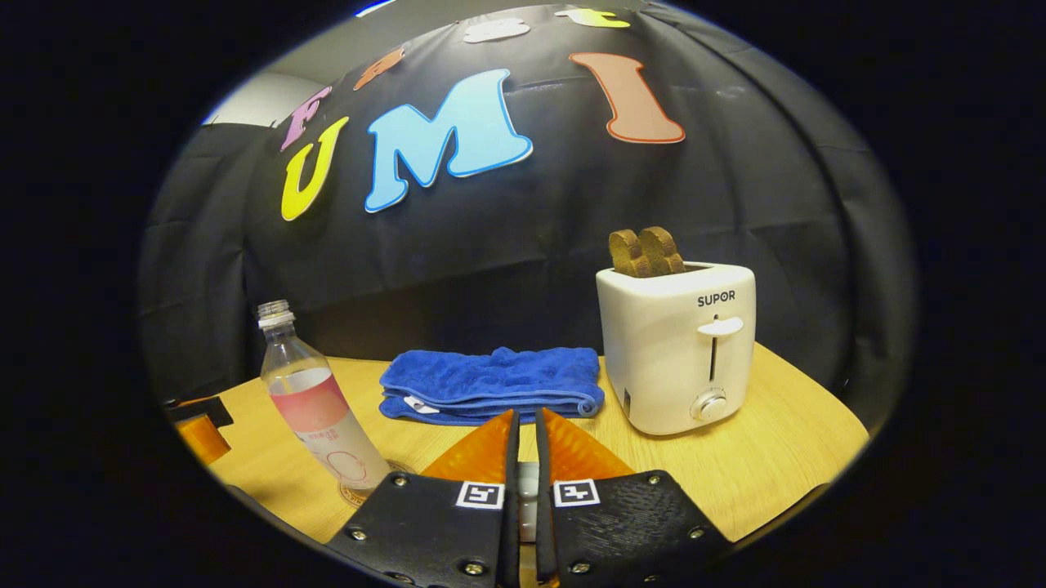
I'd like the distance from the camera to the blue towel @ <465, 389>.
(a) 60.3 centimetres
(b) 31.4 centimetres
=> b
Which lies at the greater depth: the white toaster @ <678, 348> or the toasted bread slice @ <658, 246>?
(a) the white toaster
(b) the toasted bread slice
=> b
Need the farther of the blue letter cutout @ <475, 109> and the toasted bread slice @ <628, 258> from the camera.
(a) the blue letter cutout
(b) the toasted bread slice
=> a
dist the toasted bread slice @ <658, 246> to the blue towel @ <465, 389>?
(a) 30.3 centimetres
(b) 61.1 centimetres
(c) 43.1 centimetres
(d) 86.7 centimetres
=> a
